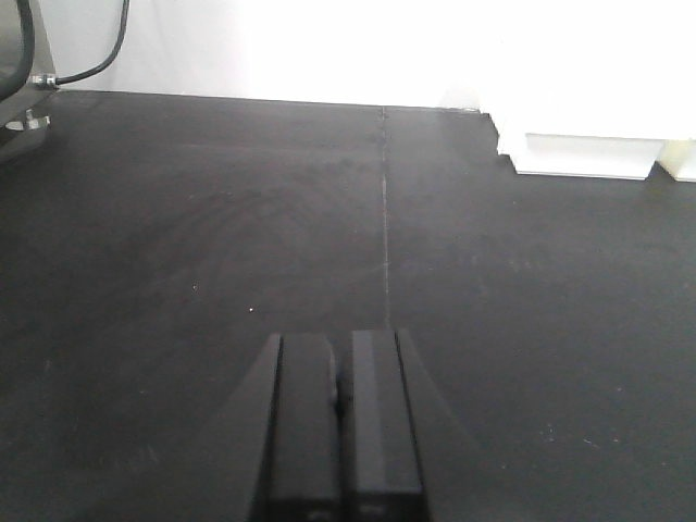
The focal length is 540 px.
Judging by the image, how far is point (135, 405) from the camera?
293mm

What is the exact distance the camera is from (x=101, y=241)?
428 mm

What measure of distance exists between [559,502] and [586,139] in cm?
36.7

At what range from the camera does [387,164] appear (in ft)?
1.87

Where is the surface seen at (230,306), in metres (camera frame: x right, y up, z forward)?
(-0.073, -0.047, 0.366)

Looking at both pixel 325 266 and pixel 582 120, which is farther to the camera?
pixel 582 120

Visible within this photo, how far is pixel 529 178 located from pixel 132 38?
537 mm

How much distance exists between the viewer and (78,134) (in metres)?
0.61

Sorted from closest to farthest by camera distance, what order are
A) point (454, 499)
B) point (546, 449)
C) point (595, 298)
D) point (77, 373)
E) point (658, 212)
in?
point (454, 499) < point (546, 449) < point (77, 373) < point (595, 298) < point (658, 212)

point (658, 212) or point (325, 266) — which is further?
point (658, 212)

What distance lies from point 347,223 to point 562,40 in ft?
1.35

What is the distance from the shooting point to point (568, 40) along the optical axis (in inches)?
26.28

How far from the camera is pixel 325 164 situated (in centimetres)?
56.5

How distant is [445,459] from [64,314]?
1.119ft

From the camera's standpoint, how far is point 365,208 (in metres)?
0.49

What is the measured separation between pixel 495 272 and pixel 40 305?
0.33 m

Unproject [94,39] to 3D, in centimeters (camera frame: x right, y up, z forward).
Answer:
(-32.0, 26.0, 70.6)

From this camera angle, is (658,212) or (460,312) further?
(658,212)

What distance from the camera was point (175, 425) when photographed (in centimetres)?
28.3

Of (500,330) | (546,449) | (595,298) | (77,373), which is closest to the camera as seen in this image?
(546,449)

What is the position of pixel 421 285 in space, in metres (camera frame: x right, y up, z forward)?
(0.062, -0.036, 0.392)

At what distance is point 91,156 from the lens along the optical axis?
563mm

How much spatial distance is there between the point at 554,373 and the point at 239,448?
0.29 meters
